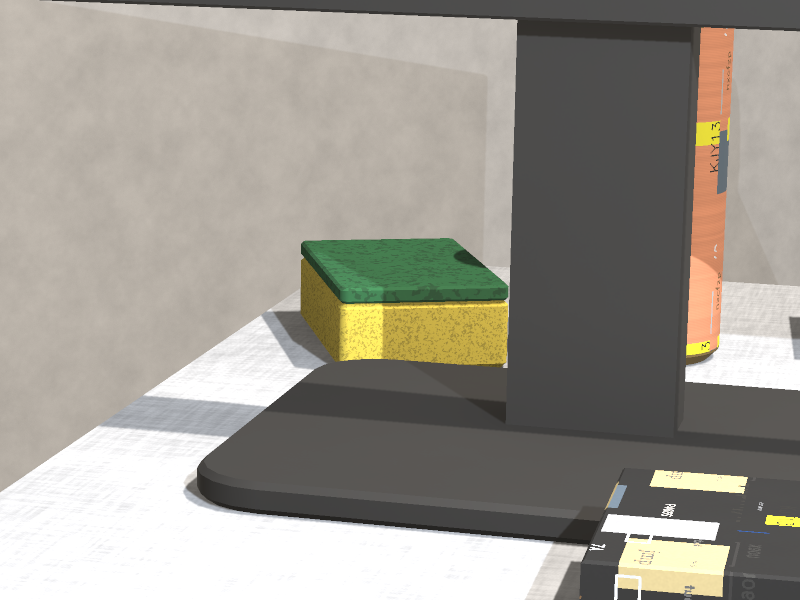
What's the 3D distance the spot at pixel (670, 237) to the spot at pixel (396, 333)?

16.2 cm

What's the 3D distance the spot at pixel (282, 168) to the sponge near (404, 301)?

261.5 cm

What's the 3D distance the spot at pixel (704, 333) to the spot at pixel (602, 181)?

16.8 cm

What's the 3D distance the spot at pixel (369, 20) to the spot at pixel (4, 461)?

83.9 cm

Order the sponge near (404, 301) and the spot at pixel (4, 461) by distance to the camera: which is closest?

the sponge near (404, 301)

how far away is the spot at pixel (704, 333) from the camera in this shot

90.3 cm

